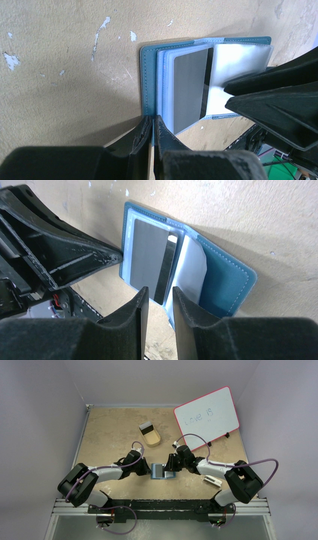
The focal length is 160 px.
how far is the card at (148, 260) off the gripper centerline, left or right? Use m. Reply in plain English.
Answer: Seen from the wrist camera, the card at (148, 260) is offset from the fingertips by 0.013 m left.
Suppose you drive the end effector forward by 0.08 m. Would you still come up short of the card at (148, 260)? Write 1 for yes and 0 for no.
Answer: 0
